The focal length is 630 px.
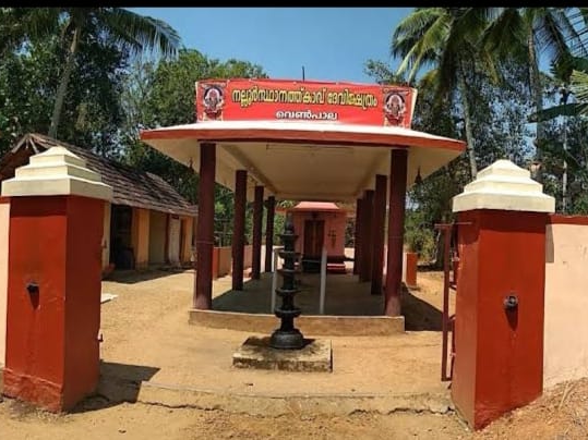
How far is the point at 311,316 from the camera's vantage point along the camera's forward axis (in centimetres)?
930

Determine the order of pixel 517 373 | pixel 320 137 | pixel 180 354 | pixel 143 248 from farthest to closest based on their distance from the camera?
pixel 143 248
pixel 320 137
pixel 180 354
pixel 517 373

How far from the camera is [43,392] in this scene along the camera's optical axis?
5.43m

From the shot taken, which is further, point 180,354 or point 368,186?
point 368,186

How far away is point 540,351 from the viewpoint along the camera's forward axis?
16.8 feet

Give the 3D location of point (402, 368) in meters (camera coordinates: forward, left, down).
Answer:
(6.98, -1.19, 1.64)

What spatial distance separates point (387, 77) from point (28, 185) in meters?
22.2

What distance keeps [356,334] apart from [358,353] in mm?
1335

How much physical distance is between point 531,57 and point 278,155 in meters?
12.2

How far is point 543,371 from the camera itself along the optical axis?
518 centimetres

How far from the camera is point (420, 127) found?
2352cm

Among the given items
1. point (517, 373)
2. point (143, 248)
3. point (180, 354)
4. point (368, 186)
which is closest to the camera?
point (517, 373)

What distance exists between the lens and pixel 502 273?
506cm

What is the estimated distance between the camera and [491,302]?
16.5 feet

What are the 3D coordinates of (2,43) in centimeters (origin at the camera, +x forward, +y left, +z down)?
(2216, 1010, -615)

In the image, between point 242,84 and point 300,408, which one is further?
point 242,84

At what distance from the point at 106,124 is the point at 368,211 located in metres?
15.4

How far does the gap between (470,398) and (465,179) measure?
812 inches

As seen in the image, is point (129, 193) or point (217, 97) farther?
point (129, 193)

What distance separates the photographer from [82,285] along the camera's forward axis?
18.7 feet

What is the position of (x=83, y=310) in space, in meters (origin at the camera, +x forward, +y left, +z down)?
(5.71, 1.89, 0.82)

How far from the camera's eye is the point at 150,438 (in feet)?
16.5

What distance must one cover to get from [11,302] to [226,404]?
2.10m
